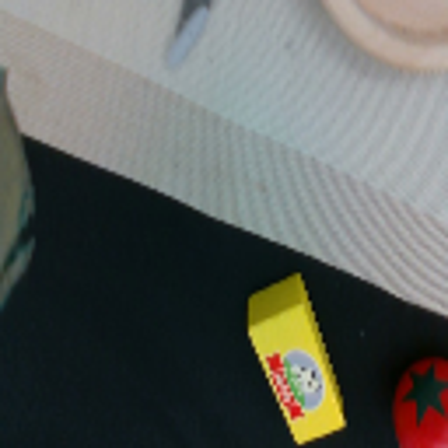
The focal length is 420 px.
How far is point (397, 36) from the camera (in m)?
0.194
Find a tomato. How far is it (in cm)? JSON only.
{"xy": [421, 404], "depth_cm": 26.2}
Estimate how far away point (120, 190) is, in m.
0.240
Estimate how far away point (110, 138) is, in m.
0.223
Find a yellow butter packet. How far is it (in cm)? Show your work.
Location: (285, 330)
Endpoints: (262, 370), (322, 351)
Span in the image = √((322 - 262)² + (370 - 351)²) = 63 px
Real span ≈ 3.8 cm
Depth = focal length × real span / span in the image = 420 × 3.8 / 63 = 25.3 cm
